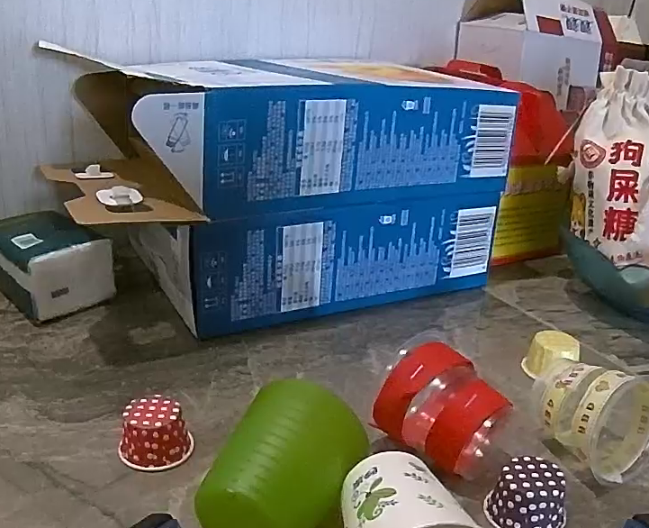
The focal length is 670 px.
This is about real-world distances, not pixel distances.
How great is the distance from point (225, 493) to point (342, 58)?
639 millimetres

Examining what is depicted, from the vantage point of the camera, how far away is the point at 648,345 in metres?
0.576

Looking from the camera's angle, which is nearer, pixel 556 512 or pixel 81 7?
pixel 556 512

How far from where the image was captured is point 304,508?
319 mm

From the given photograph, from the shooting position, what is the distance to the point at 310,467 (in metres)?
0.328

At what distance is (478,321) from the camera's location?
0.609m

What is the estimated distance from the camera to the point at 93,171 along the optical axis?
0.622 m

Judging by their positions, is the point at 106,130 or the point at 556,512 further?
the point at 106,130

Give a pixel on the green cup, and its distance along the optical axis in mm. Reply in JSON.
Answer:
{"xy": [280, 470], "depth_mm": 319}

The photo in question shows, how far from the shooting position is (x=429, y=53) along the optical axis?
2.926 feet

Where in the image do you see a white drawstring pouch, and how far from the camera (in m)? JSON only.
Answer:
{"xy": [626, 177], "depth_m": 0.577}

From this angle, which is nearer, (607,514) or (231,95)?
(607,514)

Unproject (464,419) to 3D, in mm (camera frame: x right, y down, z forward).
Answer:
(81, 90, 377)

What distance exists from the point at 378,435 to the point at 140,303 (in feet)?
0.939

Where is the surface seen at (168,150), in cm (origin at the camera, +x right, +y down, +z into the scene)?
(-11.4, -8.4, 47.8)

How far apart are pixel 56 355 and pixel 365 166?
30.1 centimetres

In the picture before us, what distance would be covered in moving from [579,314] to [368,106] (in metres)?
0.294

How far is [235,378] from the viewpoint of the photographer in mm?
503

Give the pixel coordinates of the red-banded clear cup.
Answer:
[442, 407]

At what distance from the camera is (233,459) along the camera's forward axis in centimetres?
32.4
